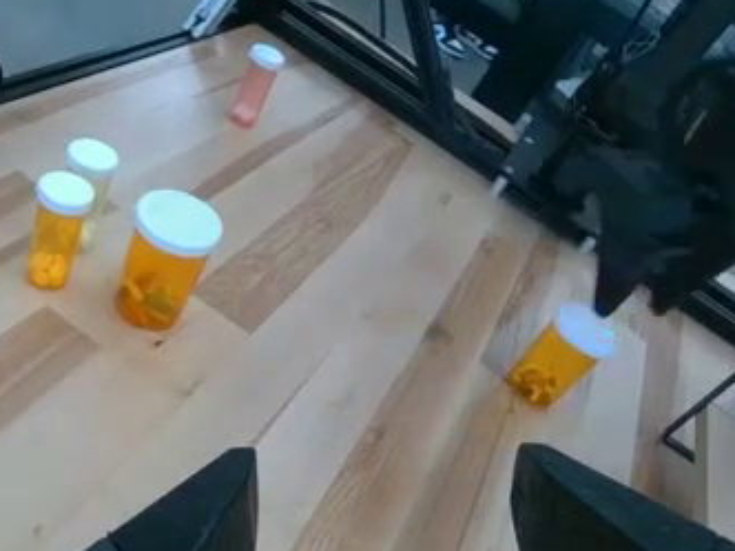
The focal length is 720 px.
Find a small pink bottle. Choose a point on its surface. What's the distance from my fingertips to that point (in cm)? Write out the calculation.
Where the fingertips would meet: pixel (390, 476), depth ~ 10.9 cm
Small pink bottle: pixel (264, 56), depth ~ 57.0 cm
Ahead = object depth - fingertip depth = 57.0 - 10.9 = 46.1 cm
Right of the fingertips ~ -5.6 cm
Down from the fingertips ~ -25.8 cm
Total distance = sqrt(ahead**2 + right**2 + down**2) = sqrt(46.1**2 + (-5.6)**2 + (-25.8)**2) = 53.1 cm
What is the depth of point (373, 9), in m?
0.855
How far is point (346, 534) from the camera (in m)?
0.364
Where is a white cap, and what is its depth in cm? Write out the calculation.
Pixel: (176, 220)
Edge pixels: (137, 203), (217, 242)
Span in the image = sqrt((217 - 137)**2 + (242 - 203)**2) = 89 px
Real span ~ 4.5 cm
Depth = focal length * real span / span in the image = 720 * 4.5 / 89 = 36.4 cm
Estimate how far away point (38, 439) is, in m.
0.324
